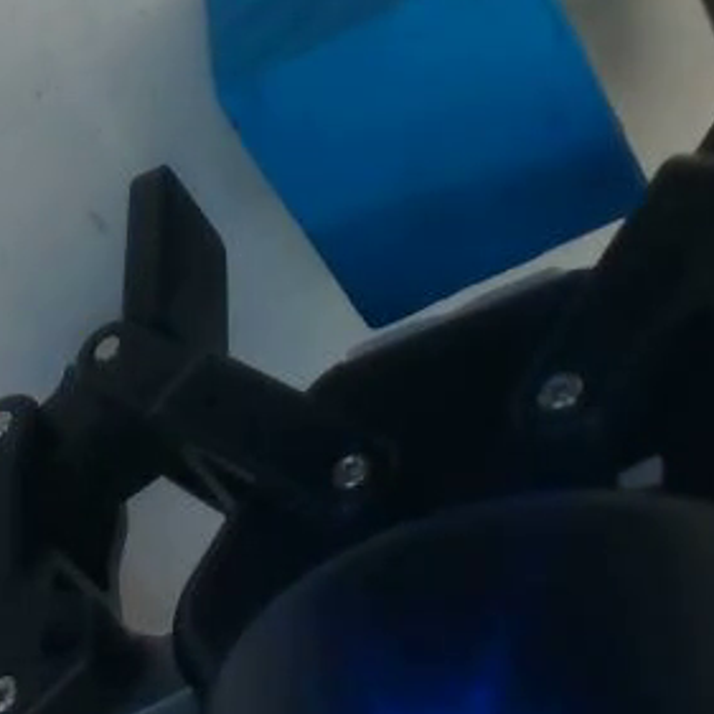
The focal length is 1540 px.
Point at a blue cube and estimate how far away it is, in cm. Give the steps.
Position in the image: (402, 72)
Edge pixels: (255, 156), (559, 8)
Apparent span = √((559 − 255)² + (156 − 8)²) = 338 px
Physical span ≈ 4.6 cm
Distance = focal length × physical span / apparent span = 1540 × 4.6 / 338 = 21.0 cm
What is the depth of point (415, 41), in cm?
20.7
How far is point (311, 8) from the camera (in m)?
0.218
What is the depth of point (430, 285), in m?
0.232
